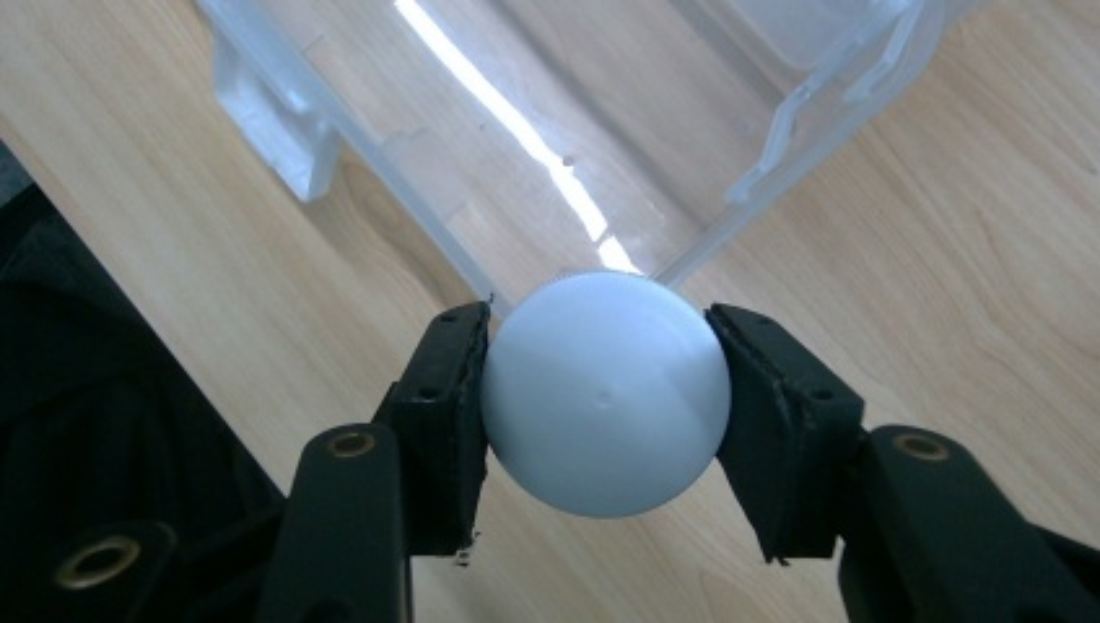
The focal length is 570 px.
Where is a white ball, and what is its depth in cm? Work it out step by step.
Pixel: (605, 393)
Opposite edges: (483, 394), (730, 394)
Span in the image = 730 − 483 = 247 px
Real span ≈ 3.7 cm
Depth = focal length × real span / span in the image = 570 × 3.7 / 247 = 8.5 cm
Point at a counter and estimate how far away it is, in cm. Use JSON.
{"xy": [935, 260], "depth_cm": 28.1}
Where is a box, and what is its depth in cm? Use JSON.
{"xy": [585, 118], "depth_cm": 29.2}
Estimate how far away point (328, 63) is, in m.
0.30
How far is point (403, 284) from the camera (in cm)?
28.8
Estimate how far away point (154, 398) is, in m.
0.34
